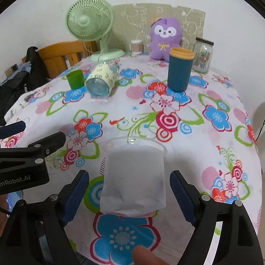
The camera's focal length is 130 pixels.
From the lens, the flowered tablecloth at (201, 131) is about 0.22 m away.
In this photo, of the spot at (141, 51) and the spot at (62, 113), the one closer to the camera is the spot at (62, 113).
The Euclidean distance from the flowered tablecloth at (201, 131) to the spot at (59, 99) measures 0.36 m.
